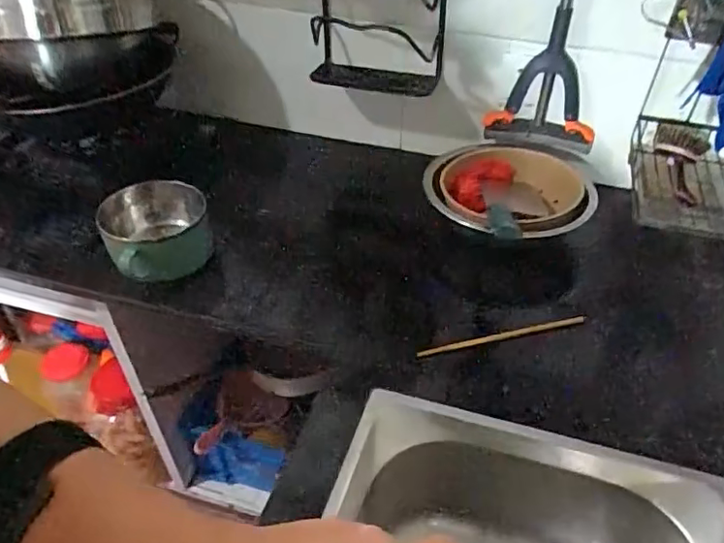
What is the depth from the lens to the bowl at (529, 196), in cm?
90.5
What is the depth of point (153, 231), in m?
0.763
